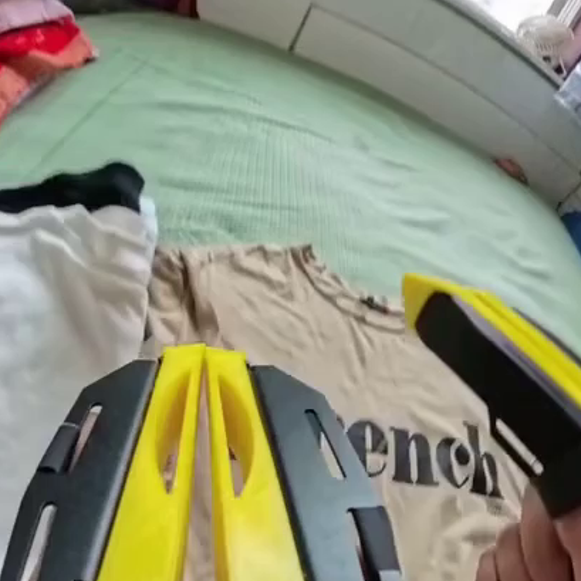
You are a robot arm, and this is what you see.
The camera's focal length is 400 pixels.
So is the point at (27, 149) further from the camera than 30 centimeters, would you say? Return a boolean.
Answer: True
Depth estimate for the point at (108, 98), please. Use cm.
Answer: About 76.2 centimeters
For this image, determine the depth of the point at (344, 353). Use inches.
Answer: About 21.0 inches
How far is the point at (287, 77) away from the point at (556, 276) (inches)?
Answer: About 42.2 inches
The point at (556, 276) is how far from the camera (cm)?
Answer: About 119.2 centimeters
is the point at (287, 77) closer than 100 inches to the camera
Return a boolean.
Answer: True
